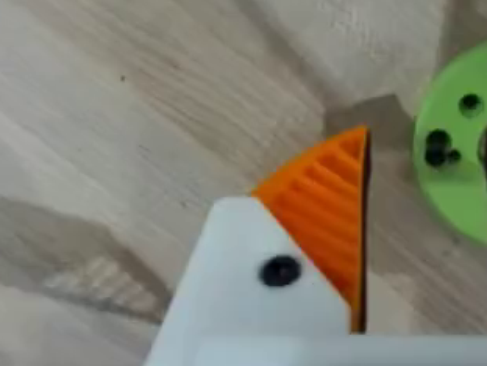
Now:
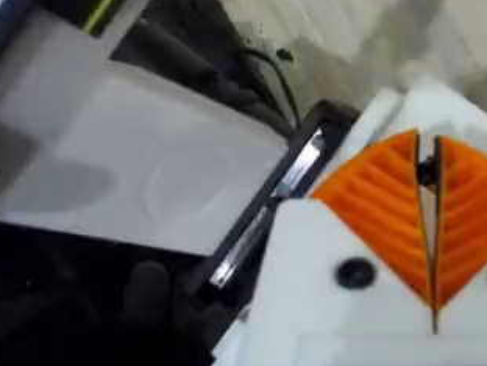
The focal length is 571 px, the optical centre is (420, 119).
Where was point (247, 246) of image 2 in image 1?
out of view
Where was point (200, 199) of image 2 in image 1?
out of view
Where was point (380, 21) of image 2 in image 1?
out of view
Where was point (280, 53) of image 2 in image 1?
out of view
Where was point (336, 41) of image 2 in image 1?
out of view
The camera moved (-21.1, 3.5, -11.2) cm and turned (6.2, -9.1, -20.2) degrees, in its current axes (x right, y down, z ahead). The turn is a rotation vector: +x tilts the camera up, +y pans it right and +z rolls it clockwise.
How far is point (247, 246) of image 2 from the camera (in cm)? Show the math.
In image 1: out of view, so can't triangulate
Estimated depth ≈ 23.4 cm
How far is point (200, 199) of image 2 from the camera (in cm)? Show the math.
In image 1: out of view, so can't triangulate
Estimated depth ≈ 21.2 cm
